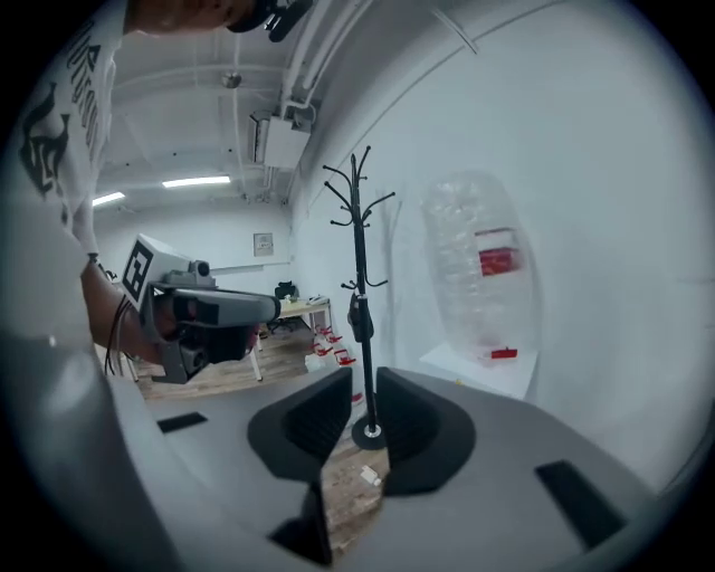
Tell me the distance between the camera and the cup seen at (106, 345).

I don't see the cup anywhere in the frame.

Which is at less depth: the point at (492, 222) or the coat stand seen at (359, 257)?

the point at (492, 222)

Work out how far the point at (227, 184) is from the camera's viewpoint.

284 centimeters

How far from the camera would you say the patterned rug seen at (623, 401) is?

There isn't a patterned rug in this view.

